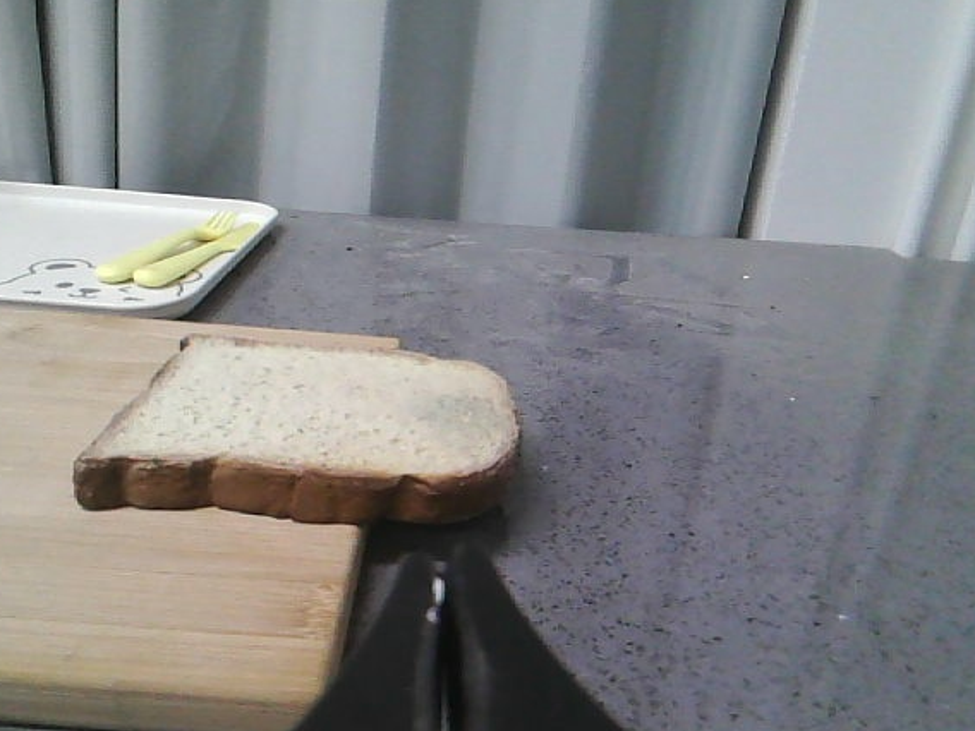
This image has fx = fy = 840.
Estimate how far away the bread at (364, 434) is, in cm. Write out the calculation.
Actual size: about 13.7 cm
Edges: (113, 420), (517, 444)
Size in the image = sqrt((517 - 113)^2 + (444 - 420)^2) = 405 px
Distance = focal length * actual size / size in the image = 840 * 13.7 / 405 = 28.4 cm
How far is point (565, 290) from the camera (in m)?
0.57
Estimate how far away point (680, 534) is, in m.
0.30
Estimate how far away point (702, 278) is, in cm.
61.5
